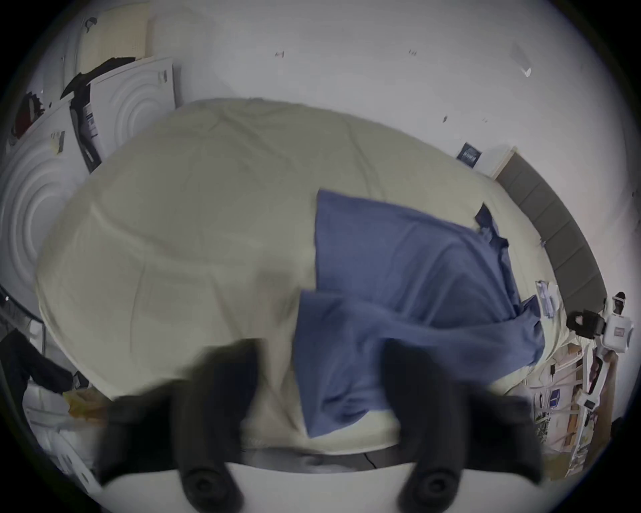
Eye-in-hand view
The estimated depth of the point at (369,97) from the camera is 74.9 centimeters.
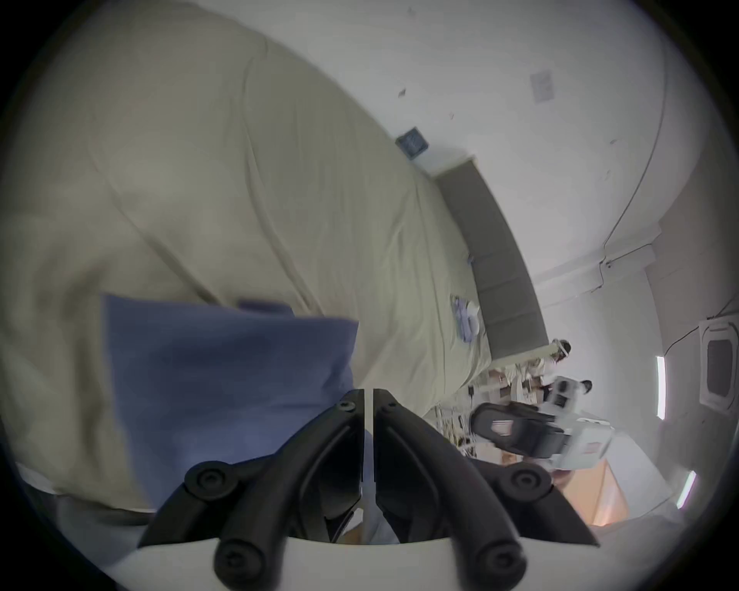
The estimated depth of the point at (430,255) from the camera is 75.5 centimeters.
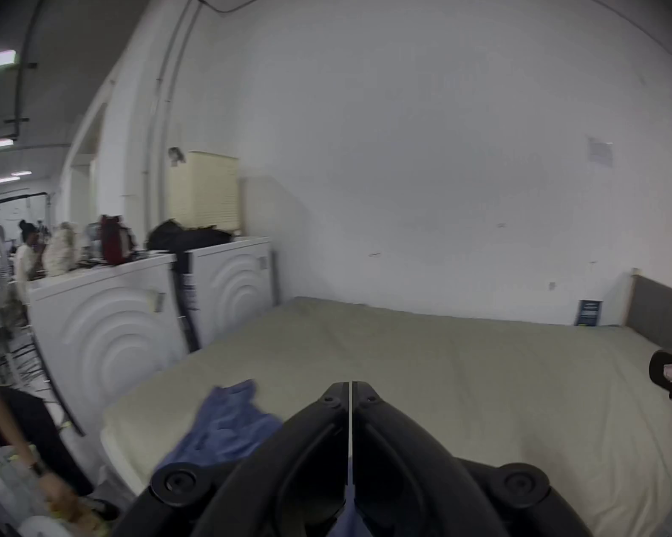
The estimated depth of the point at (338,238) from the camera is 135.7 centimeters.
